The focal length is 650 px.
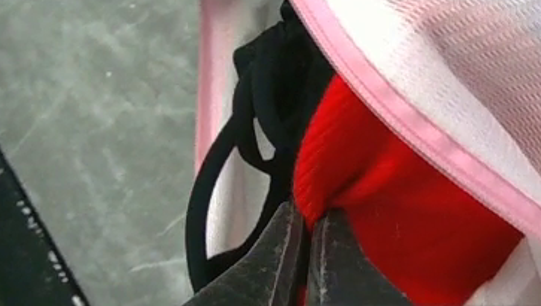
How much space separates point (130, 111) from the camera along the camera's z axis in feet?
1.064

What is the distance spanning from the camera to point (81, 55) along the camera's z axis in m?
0.347

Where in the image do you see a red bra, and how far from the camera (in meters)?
[413,218], 0.147 meters

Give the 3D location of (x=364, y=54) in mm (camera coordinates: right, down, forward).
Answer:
(17, -18, 115)

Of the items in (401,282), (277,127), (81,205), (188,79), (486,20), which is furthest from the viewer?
(81,205)

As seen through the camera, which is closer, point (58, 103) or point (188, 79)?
point (188, 79)

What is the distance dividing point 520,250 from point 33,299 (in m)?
0.268

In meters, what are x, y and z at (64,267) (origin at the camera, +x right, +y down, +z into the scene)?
(-0.102, 0.057, 0.338)

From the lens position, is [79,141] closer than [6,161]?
Yes

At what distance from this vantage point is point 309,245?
11.9cm

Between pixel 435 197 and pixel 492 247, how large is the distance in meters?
0.024

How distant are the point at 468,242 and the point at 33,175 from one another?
0.268m

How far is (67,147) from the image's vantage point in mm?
346

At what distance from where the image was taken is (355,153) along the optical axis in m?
0.132

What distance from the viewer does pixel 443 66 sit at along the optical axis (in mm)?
117

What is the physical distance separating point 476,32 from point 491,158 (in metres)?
0.027

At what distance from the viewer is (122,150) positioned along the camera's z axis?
0.325 m

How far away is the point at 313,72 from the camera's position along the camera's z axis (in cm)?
17.7
